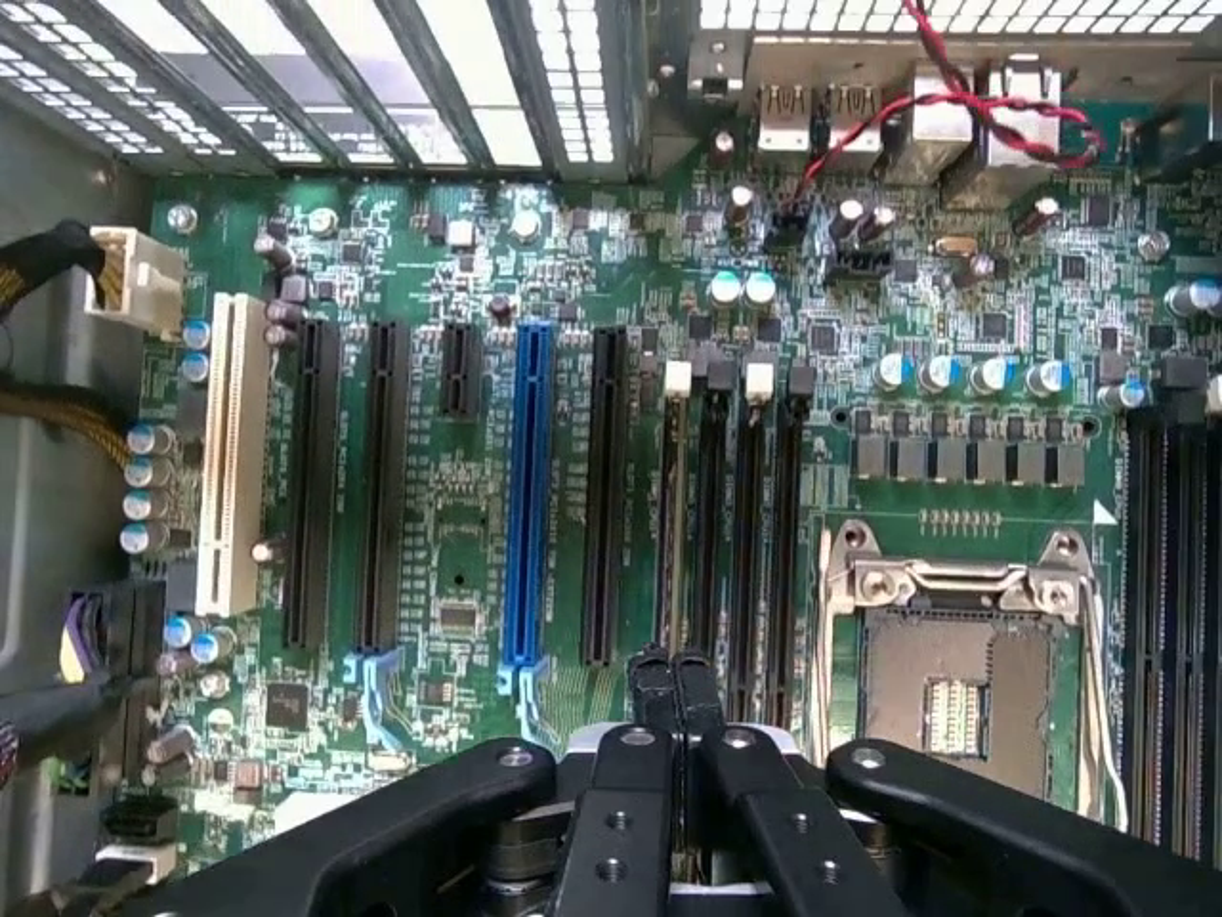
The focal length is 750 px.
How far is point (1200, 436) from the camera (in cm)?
19.4
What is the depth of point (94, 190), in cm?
20.4
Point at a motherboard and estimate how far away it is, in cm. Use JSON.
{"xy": [503, 438], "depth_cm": 20.9}
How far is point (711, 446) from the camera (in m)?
0.20
